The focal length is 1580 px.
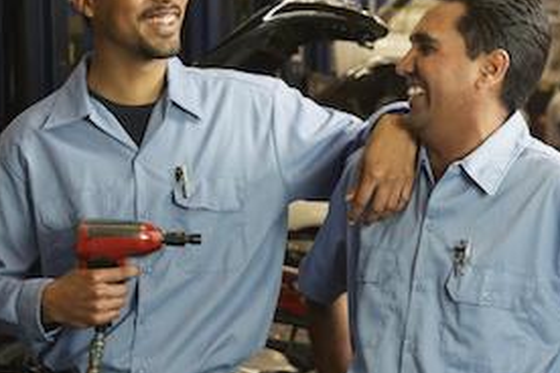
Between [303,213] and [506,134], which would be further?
[303,213]

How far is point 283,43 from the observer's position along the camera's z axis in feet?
15.7

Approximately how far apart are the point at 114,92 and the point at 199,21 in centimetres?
396

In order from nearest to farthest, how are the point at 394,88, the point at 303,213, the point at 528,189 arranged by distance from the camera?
the point at 528,189
the point at 303,213
the point at 394,88

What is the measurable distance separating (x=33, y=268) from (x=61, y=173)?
0.70 ft

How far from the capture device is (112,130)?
9.84ft

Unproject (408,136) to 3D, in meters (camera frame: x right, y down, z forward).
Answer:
(0.22, -0.09, 2.78)

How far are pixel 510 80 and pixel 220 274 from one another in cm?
66

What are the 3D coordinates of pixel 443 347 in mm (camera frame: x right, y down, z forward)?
(278, 275, 2711)

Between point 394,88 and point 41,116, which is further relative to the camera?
point 394,88

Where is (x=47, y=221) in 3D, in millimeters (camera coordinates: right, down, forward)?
(-446, 68, 3020)

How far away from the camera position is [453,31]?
2.71 metres

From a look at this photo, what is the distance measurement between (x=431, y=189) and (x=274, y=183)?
0.38m

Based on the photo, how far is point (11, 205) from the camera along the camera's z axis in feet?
9.94

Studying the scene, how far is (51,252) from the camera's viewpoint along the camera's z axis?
9.94ft

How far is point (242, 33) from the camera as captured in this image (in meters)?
4.50

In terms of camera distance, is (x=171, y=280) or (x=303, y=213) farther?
(x=303, y=213)

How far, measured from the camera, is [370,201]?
2.74 m

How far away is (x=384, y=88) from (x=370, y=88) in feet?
0.23

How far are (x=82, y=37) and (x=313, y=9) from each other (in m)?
0.84

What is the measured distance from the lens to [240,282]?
3.00 metres

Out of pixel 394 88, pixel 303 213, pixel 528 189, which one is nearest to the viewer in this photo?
pixel 528 189

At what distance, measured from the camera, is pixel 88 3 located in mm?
3078
